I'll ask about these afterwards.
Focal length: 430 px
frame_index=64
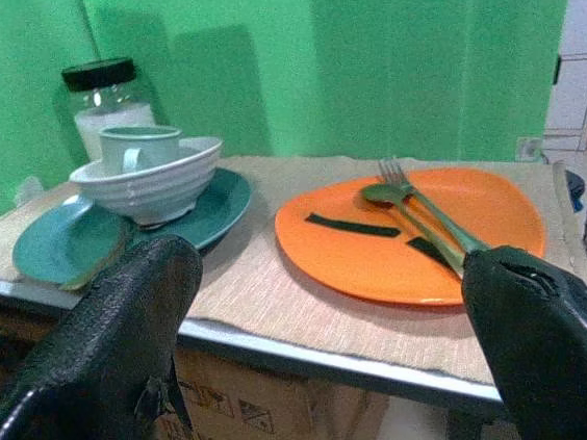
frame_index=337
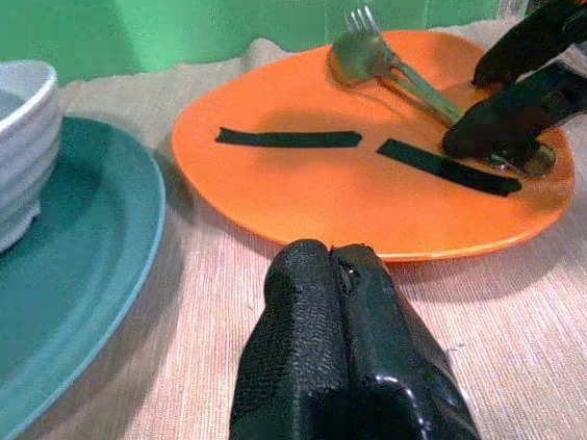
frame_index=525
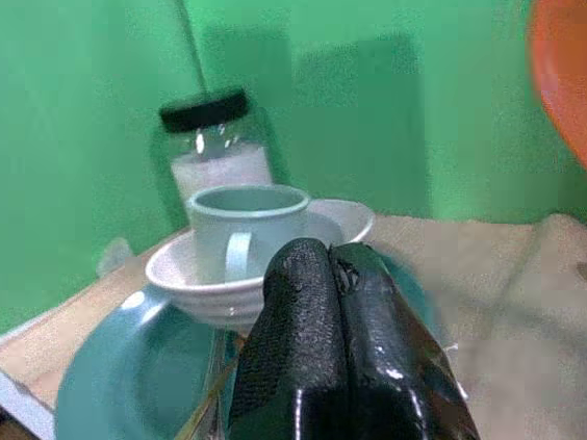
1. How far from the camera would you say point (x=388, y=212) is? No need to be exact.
Measured from the camera, point (x=388, y=212) is 43 cm away.
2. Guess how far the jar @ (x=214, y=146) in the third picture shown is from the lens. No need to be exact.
The jar @ (x=214, y=146) in the third picture shown appears at a camera distance of 41 cm.
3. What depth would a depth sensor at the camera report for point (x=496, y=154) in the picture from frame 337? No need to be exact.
Point (x=496, y=154) in the picture from frame 337 is at a depth of 22 cm.
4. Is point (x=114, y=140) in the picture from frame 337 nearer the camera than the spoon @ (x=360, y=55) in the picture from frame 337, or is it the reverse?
Of the spoon @ (x=360, y=55) in the picture from frame 337 and point (x=114, y=140) in the picture from frame 337, the one nearer the lens is point (x=114, y=140) in the picture from frame 337.
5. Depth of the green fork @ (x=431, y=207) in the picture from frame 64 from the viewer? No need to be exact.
From the lens, the green fork @ (x=431, y=207) in the picture from frame 64 is about 40 cm away.
